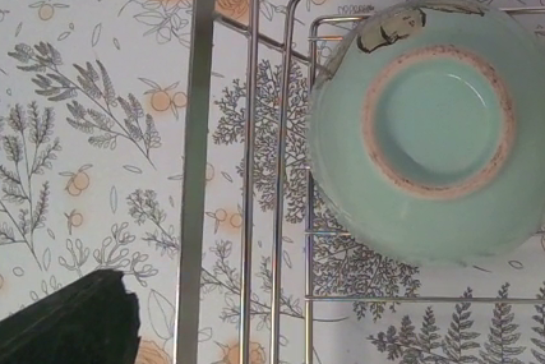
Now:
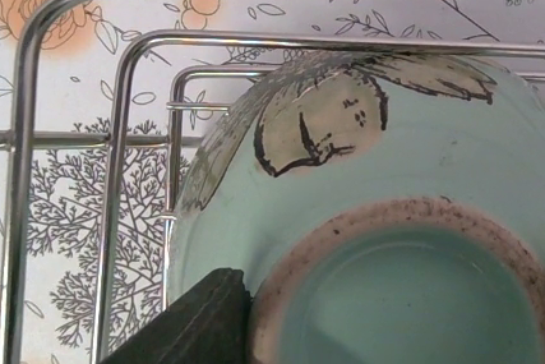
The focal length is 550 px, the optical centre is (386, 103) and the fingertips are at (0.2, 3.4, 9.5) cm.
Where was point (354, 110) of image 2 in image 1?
[408, 20]
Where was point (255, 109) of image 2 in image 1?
[356, 32]
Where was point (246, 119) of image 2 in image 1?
[352, 37]
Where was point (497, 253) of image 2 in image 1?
[477, 69]
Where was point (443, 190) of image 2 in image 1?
[450, 42]
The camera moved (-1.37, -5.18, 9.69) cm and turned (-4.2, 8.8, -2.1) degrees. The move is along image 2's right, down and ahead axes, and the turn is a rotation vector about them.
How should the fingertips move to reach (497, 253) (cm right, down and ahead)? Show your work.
Same point in image 1: (477, 69)
Lens distortion: small
Corrected for the turn = (477, 69) rotated by (4.2, -8.8, 2.1) degrees = (394, 31)
Parallax in y = 31 - 253 = -222 px
Pixels from centre = 31 - 103 = -72 px
Depth = (focal length * move down - pixels from centre * move ahead) / parallax = (550 * (-5.18) - (-72) * 9.69) / (-222) = (-2849 - (-697.68)) / (-222) = -2151.32 / (-222) = 9.7 cm
Right of the camera = (x - centre x) * depth / focal length = (497 - 386) * 9.7 / 550 = 2.0 cm
Down from the camera = (y - centre y) * depth / focal length = (253 - 103) * 9.7 / 550 = 2.6 cm
From the fingertips = (right, down, depth) - fingertips = (2.0, 2.6, 9.7) - (0.2, 3.4, 9.5) = (1.8, -0.8, 0.2) cm
Between the fingers? yes
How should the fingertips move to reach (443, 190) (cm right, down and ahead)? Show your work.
Same point in image 1: (450, 42)
Lens distortion: small
Corrected for the turn = (450, 42) rotated by (4.2, -8.8, 2.1) degrees = (368, 2)
Parallax in y = 2 - 190 = -188 px
Pixels from centre = 2 - 103 = -101 px
Depth = (focal length * move down - pixels from centre * move ahead) / parallax = (550 * (-5.18) - (-101) * 9.69) / (-188) = (-2849 - (-978.69)) / (-188) = -1870.31 / (-188) = 9.9 cm
Right of the camera = (x - centre x) * depth / focal length = (443 - 386) * 9.9 / 550 = 1.0 cm
Down from the camera = (y - centre y) * depth / focal length = (190 - 103) * 9.9 / 550 = 1.6 cm
From the fingertips = (right, down, depth) - fingertips = (1.0, 1.6, 9.9) - (0.2, 3.4, 9.5) = (0.8, -1.8, 0.4) cm
Between the fingers? maybe
